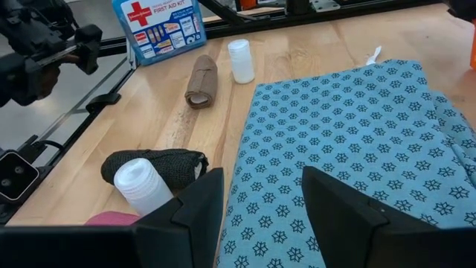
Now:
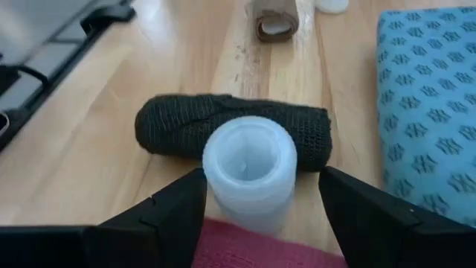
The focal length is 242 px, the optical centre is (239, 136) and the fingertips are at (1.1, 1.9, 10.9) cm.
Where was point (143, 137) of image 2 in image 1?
[106, 177]
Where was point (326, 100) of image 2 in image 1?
[220, 143]
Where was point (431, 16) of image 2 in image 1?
[278, 86]
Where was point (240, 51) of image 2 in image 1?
[179, 116]
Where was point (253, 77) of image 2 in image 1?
[183, 132]
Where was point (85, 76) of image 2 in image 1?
[84, 142]
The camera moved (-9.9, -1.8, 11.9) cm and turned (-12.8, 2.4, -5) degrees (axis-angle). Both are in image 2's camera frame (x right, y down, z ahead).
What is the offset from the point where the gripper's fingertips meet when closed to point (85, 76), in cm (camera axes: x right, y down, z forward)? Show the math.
Same point in image 1: (84, 142)
Lens distortion: too large to triangulate
Depth by eye ≈ 17.5 cm
Right of the camera ≈ -11.3 cm
Down from the camera ≈ -4.4 cm
Offset = (right, down, depth) - fingertips = (-11.3, -4.4, 17.5) - (1.1, 1.9, 10.9) = (-12.4, -6.3, 6.6) cm
Would closing now pinch that exact spot? no
